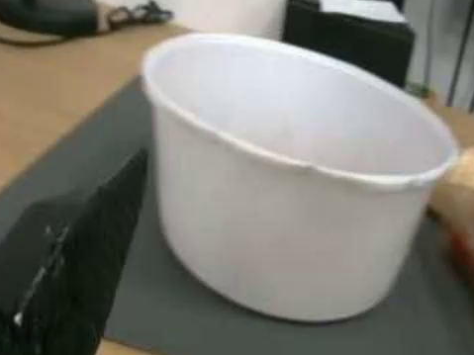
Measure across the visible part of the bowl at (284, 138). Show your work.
Real span ≈ 22.0 cm
Edge pixels: (210, 289), (326, 56)
Apparent span = √((326 - 210)² + (289 - 56)²) = 260 px
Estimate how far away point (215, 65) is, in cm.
43.0
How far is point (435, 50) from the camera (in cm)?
290.1
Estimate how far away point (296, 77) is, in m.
0.459
